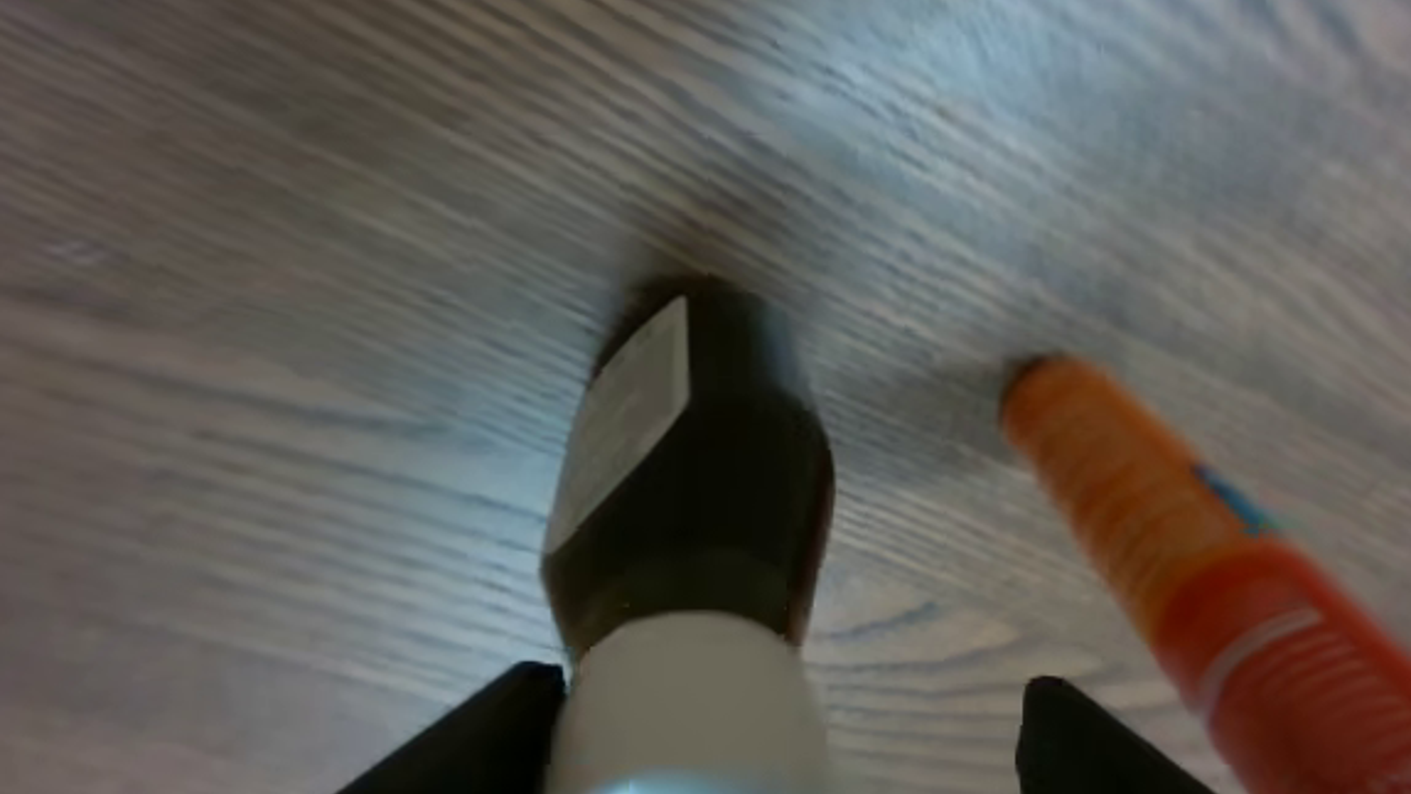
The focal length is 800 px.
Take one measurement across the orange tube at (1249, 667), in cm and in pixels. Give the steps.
True size ~ 2.6 cm
Edge pixels: (1202, 719), (1329, 581)
Apparent size = sqrt((1329 - 1202)**2 + (719 - 581)**2) = 188 px
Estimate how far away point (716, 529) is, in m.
0.10
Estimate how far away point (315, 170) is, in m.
0.15
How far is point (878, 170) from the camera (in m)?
0.16
